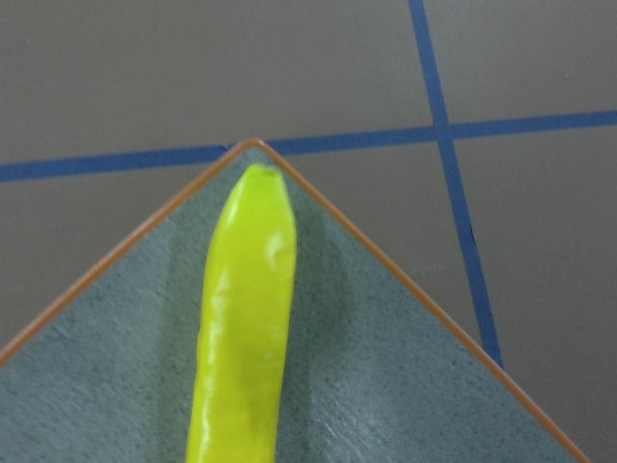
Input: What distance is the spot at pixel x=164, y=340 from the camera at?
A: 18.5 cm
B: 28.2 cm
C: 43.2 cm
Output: A: 18.5 cm
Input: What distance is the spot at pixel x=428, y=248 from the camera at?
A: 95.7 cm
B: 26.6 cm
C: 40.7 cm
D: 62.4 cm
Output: B: 26.6 cm
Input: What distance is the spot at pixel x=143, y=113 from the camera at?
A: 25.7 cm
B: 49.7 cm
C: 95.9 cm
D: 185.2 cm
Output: A: 25.7 cm
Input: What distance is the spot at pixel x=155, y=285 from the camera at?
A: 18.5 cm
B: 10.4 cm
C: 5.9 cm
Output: A: 18.5 cm
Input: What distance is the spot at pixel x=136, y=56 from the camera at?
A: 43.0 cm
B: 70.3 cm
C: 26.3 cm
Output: C: 26.3 cm
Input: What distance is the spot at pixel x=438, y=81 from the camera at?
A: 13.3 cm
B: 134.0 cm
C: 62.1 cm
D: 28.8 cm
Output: D: 28.8 cm
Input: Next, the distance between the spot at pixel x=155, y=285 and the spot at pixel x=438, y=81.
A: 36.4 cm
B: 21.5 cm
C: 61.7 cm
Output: B: 21.5 cm
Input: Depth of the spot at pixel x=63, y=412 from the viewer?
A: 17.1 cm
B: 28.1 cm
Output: A: 17.1 cm
